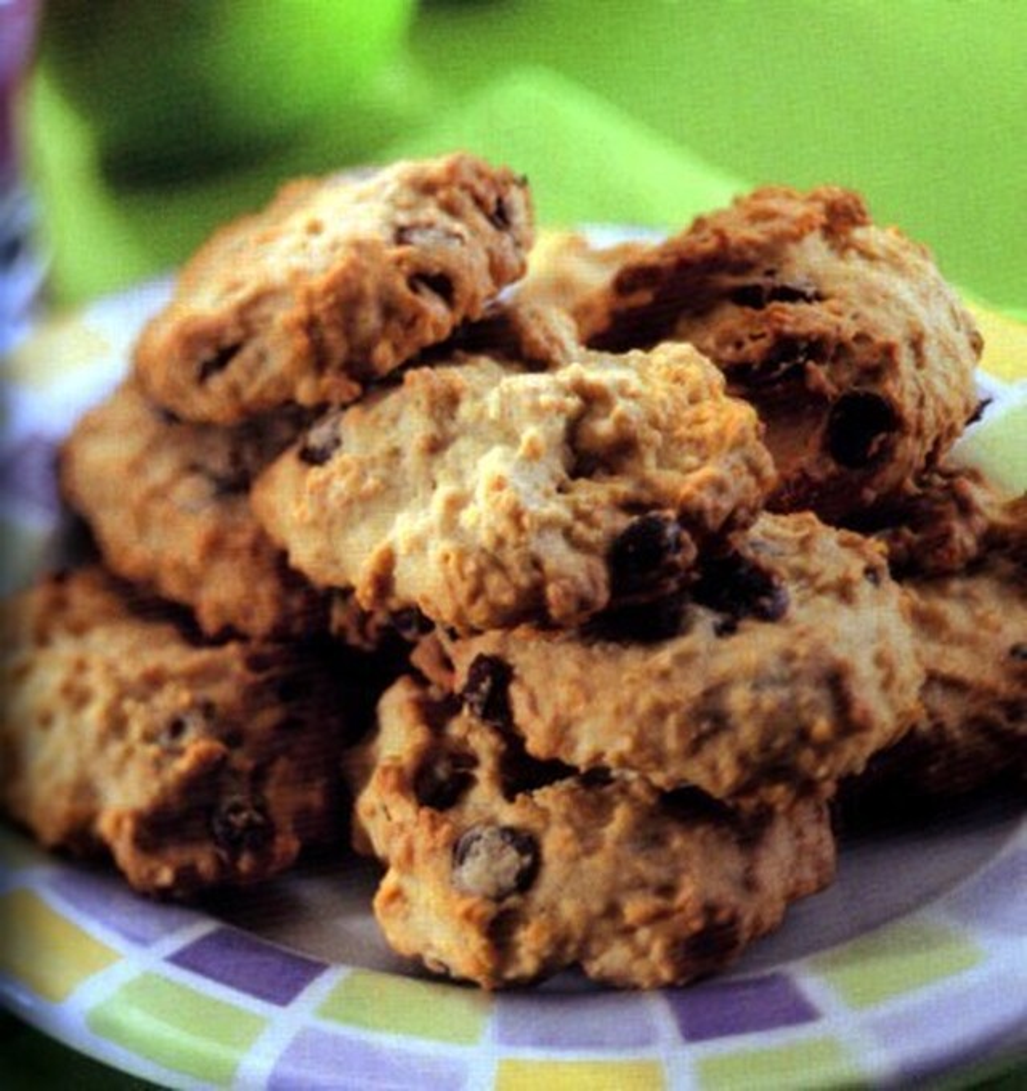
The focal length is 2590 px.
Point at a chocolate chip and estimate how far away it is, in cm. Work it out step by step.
Position in the image: (740, 592)
Edges: (695, 583), (787, 604)
Size in pixels = √((787 - 695)² + (604 - 583)²) = 94 px
True size ≈ 1.1 cm
Depth = focal length · true size / size in pixels = 2590 · 1.1 / 94 = 30.3 cm
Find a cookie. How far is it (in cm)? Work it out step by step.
Position in the image: (517, 485)
Edges: (262, 519), (763, 451)
Size in pixels = √((763 - 262)² + (519 - 451)²) = 506 px
True size ≈ 6.1 cm
Depth = focal length · true size / size in pixels = 2590 · 6.1 / 506 = 31.2 cm
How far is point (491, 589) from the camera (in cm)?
30.2
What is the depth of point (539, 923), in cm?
32.0
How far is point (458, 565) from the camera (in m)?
0.303
